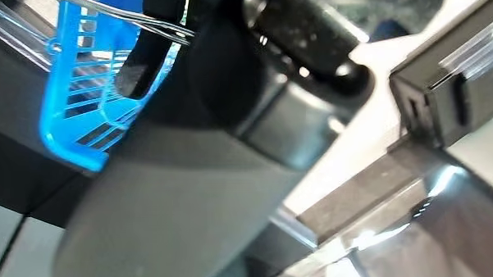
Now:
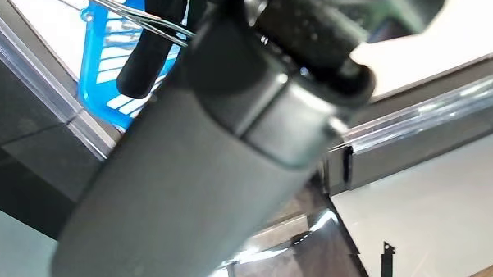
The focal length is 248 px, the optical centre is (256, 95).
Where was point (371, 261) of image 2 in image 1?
out of view
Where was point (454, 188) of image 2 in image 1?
out of view
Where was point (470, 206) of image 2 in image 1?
out of view
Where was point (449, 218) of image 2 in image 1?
out of view
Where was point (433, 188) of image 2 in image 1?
out of view
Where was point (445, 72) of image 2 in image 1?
out of view
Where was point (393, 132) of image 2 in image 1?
out of view
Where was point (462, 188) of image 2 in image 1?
out of view
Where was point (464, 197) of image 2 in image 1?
out of view
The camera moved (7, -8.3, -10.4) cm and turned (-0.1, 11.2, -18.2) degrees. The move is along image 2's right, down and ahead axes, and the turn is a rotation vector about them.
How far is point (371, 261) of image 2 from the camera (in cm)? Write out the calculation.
Match in image 1: out of view, so can't triangulate
Estimated depth ≈ 82.4 cm
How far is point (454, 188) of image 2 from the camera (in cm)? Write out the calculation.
Match in image 1: out of view, so can't triangulate
Estimated depth ≈ 92.1 cm
